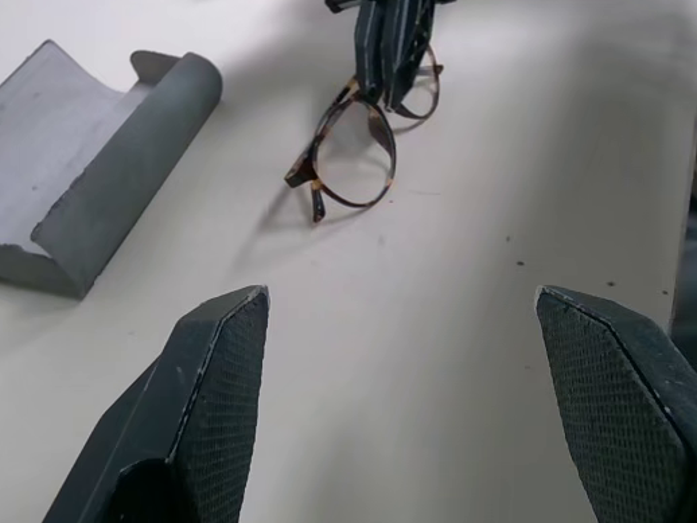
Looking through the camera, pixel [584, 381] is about 8.4 cm away.
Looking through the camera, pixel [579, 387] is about 8.5 cm away.
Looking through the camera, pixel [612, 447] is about 7.3 cm away.
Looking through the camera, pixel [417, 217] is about 23.8 cm away.
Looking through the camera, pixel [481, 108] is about 27.7 cm away.
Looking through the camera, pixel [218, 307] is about 8.7 cm away.
